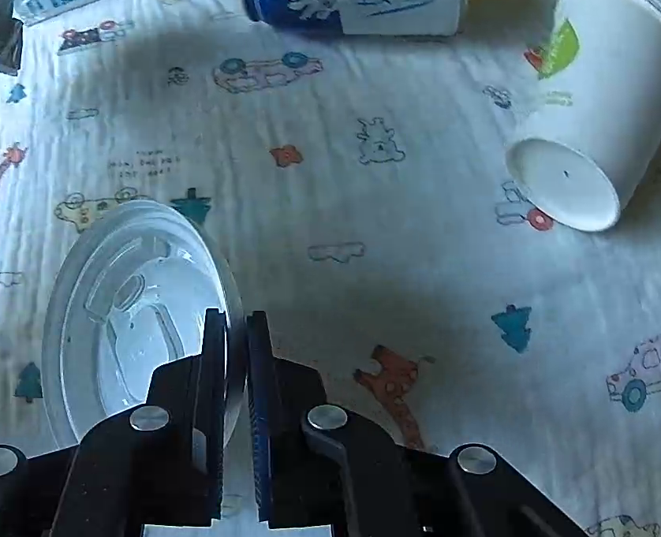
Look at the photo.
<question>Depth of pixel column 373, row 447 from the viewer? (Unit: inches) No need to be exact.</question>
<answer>Approximately 3 inches.</answer>
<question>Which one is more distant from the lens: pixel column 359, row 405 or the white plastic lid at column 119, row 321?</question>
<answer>Pixel column 359, row 405.</answer>
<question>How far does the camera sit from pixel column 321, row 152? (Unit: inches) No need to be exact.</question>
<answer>Approximately 8 inches.</answer>
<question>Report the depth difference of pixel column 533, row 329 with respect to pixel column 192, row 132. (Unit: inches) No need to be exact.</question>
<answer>Approximately -2 inches.</answer>
